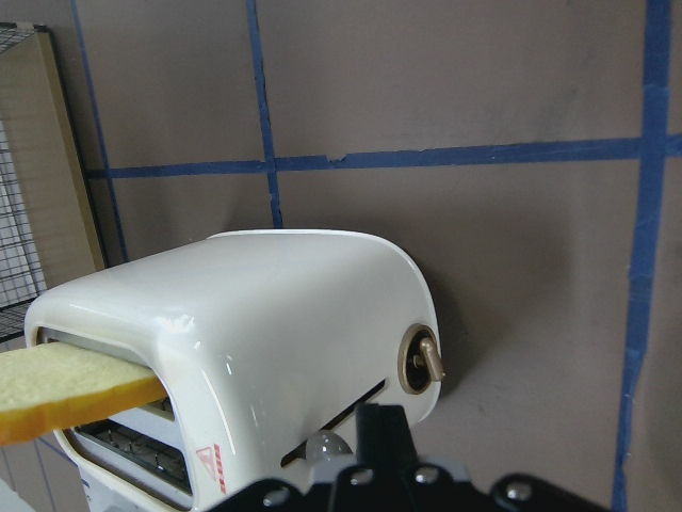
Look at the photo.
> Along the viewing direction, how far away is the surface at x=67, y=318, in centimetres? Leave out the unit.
26.2
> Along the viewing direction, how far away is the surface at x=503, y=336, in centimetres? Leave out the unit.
29.5
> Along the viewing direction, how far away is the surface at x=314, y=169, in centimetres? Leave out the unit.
34.8
